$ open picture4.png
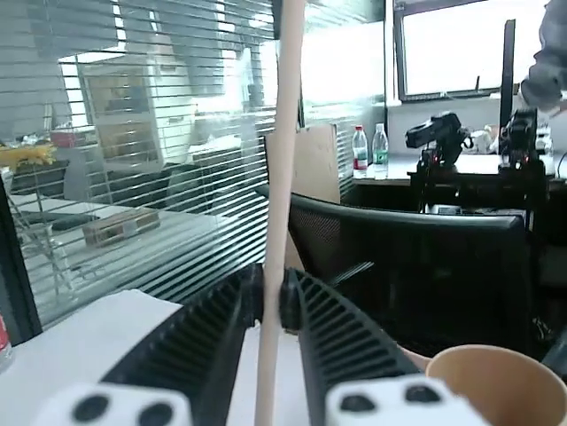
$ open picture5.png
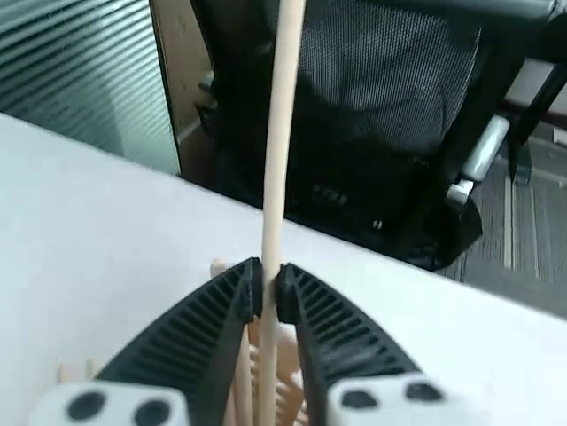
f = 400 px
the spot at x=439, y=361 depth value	31.2 cm.
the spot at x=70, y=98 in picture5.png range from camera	81.3 cm.
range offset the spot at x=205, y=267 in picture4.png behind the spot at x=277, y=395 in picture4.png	63.6 cm.
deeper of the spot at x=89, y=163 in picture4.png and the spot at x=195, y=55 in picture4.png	The spot at x=195, y=55 in picture4.png.
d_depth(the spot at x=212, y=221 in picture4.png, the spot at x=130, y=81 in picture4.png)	21.2 cm.
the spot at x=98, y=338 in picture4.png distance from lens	60.0 cm.
